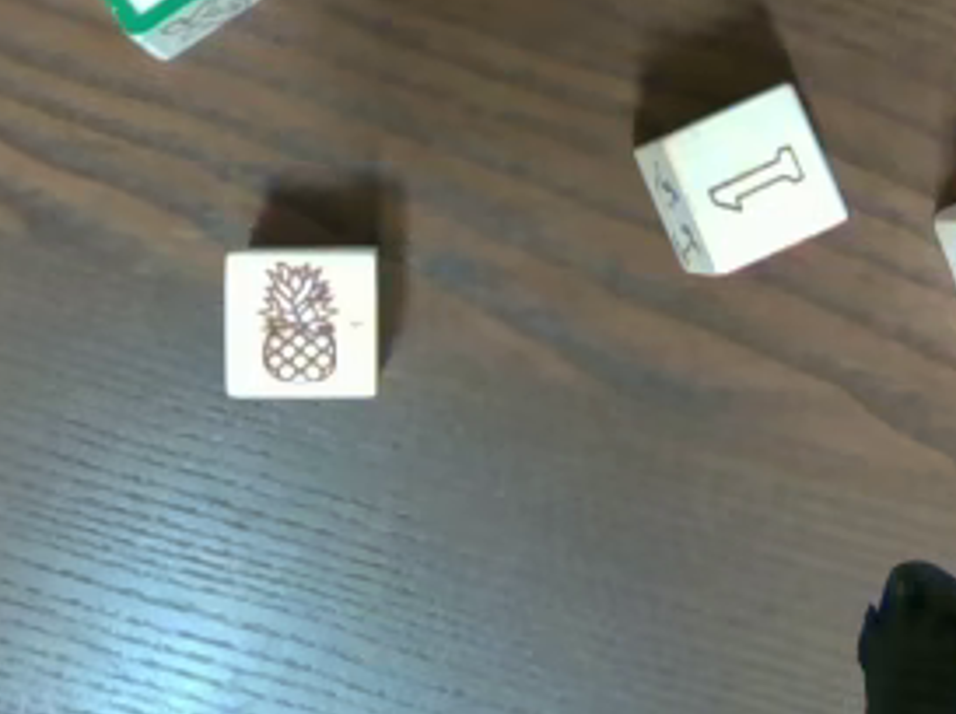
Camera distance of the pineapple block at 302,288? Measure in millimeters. Roughly 228 mm.
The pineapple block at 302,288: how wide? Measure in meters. Roughly 0.030 m.
